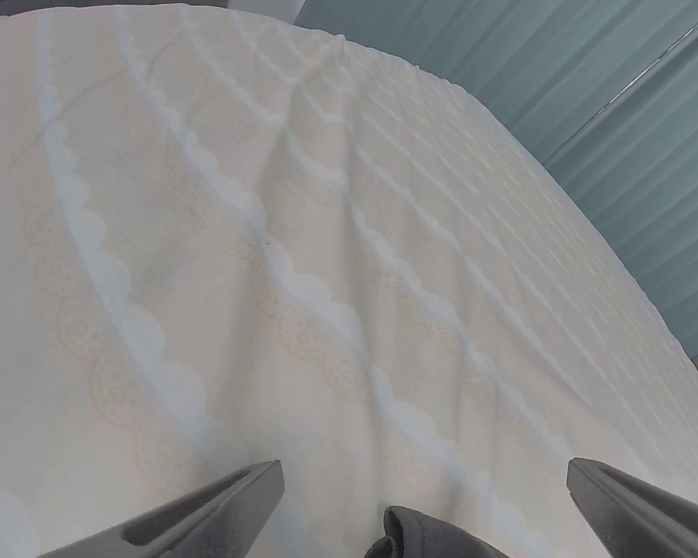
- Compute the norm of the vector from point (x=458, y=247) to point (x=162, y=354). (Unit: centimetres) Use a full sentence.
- The vector from point (x=458, y=247) to point (x=162, y=354) has a length of 23.1 cm.
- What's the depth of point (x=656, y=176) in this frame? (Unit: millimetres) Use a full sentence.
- Measured from the camera, point (x=656, y=176) is 904 mm away.
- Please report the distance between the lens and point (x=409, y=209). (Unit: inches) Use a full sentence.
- Point (x=409, y=209) sits 10.2 in from the camera.
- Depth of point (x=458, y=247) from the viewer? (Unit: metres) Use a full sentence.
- From the lens, point (x=458, y=247) is about 0.262 m away.
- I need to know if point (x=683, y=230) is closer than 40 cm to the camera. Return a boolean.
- false
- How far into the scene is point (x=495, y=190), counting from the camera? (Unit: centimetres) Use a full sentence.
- The distance from the camera to point (x=495, y=190) is 43.2 cm.
